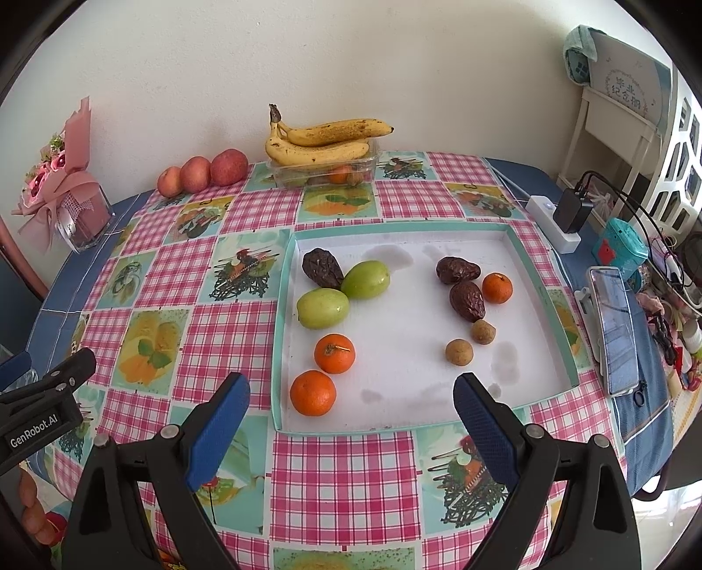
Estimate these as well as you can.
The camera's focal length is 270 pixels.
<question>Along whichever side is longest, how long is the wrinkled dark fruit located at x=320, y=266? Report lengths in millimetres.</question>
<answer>50</answer>
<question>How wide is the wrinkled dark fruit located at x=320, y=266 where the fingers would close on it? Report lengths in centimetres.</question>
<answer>3.4</answer>
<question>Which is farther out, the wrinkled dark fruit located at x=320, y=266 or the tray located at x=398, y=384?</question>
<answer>wrinkled dark fruit</answer>
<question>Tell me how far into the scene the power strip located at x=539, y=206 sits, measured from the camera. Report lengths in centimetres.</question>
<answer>34.2</answer>
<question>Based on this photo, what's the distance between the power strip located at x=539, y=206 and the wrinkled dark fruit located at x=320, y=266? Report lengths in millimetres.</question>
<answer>369</answer>
